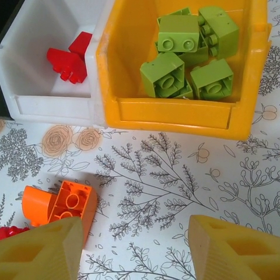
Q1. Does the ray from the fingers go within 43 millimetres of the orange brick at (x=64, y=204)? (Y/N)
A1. N

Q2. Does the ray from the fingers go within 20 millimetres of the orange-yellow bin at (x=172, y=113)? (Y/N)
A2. N

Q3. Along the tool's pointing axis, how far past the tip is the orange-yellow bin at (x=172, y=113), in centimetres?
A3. 10.4 centimetres

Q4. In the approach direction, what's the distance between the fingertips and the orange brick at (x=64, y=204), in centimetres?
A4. 9.3 centimetres

